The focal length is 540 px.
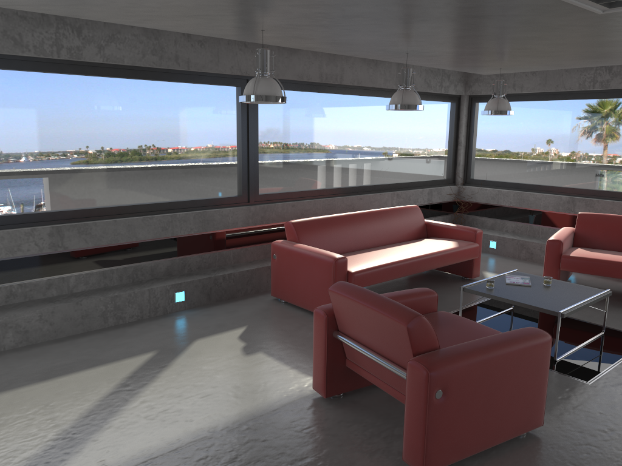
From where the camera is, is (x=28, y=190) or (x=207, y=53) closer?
(x=28, y=190)

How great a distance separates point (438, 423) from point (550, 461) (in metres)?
0.80

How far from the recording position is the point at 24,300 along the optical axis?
192 inches

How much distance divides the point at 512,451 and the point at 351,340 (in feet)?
3.80

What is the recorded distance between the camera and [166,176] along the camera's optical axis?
5772 mm

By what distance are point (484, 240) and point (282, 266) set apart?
4.07 m

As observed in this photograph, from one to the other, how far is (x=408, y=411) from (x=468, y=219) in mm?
6610

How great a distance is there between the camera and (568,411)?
368cm

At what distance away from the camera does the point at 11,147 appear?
4.76 m

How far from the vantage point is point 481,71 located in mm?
6966

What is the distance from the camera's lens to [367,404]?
3.74 m

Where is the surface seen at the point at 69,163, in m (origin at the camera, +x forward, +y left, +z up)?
(5.11, 2.29, 0.66)

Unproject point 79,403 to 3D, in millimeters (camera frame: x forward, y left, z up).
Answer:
(3695, 1585, -1173)

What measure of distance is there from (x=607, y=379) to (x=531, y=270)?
134 inches

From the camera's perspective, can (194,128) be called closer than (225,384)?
No

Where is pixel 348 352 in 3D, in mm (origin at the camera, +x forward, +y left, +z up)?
(3675, -259, -814)

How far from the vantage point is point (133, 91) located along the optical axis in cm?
540

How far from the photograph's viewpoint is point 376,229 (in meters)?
6.61

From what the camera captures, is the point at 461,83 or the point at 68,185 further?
the point at 461,83

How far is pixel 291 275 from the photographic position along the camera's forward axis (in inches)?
223

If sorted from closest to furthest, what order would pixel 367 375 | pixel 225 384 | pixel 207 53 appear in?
pixel 367 375 → pixel 225 384 → pixel 207 53

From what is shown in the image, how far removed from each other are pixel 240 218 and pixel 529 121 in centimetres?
488

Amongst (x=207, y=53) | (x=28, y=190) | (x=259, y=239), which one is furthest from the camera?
(x=259, y=239)
